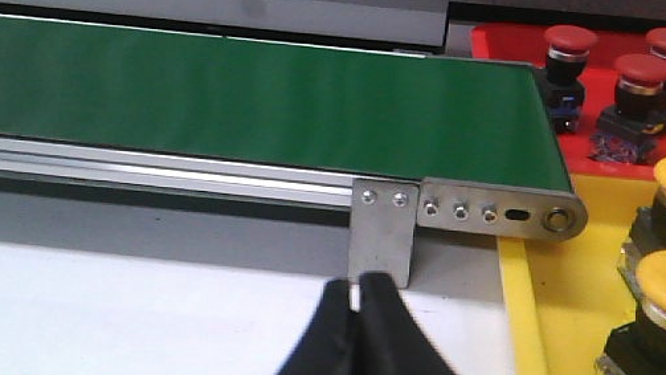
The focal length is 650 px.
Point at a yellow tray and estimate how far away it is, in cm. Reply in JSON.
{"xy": [566, 296], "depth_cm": 35.3}
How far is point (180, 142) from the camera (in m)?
0.337
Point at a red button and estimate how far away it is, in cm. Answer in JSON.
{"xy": [572, 39], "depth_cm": 47.0}
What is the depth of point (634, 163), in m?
0.451
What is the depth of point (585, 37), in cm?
47.4
